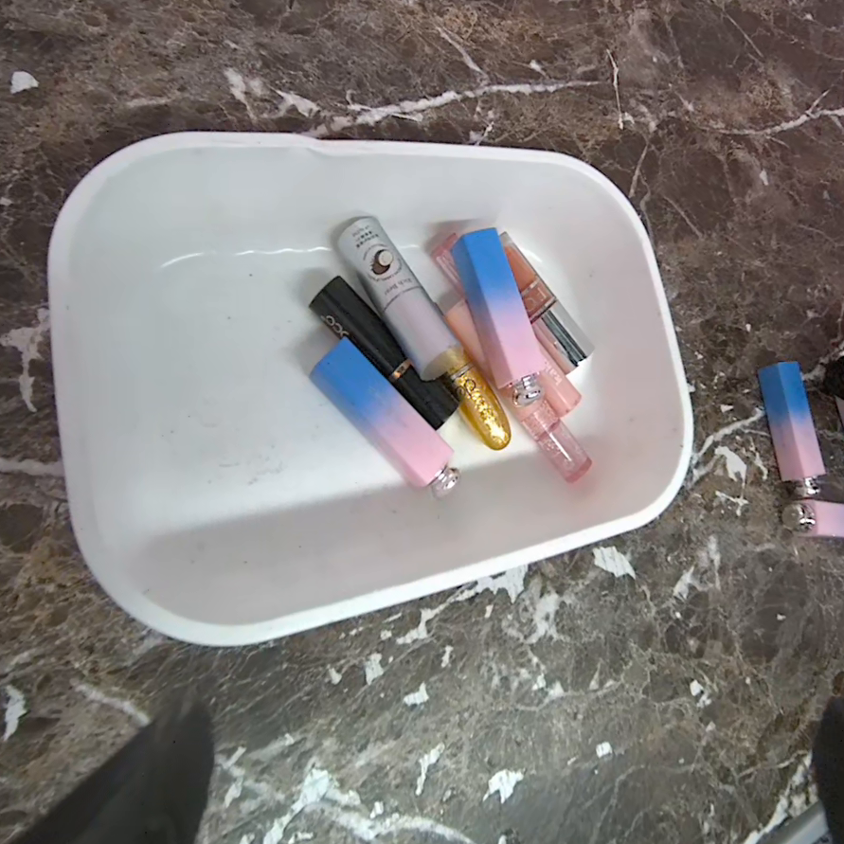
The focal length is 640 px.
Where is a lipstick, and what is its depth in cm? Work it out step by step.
Position in the image: (349, 381)
Edges: (326, 355), (452, 489)
Size in pixels = sqrt((452 - 326)^2 + (489 - 355)^2) = 184 px
Physical size: about 7.9 cm
Distance from the camera = focal length * physical size / size in pixels = 640 * 7.9 / 184 = 27.5 cm
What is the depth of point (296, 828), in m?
0.248
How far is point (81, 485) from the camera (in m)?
0.186
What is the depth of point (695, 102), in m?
0.458
